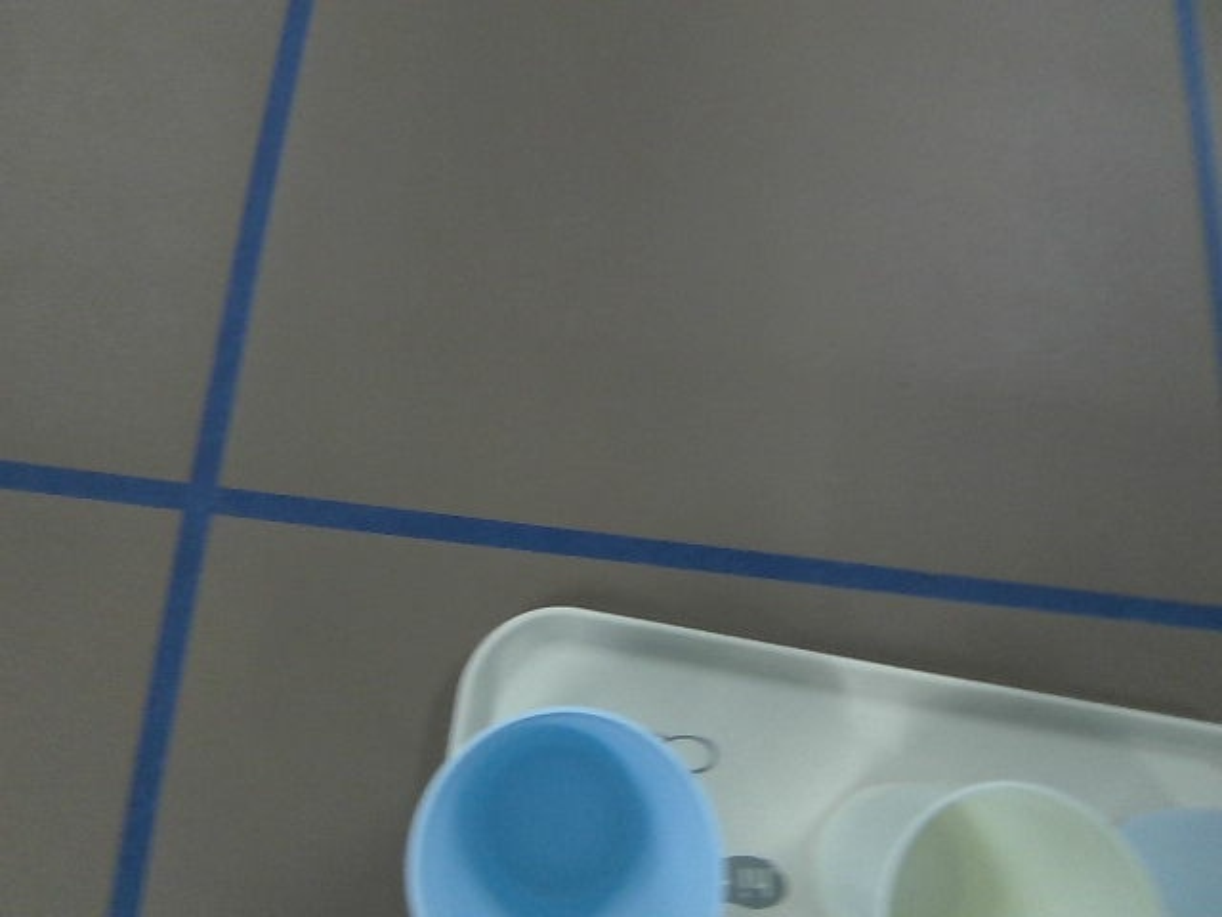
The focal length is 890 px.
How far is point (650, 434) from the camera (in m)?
0.333
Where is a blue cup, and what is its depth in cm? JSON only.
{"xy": [566, 812], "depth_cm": 29.4}
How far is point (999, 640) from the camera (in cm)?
32.5
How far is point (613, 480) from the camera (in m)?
0.327
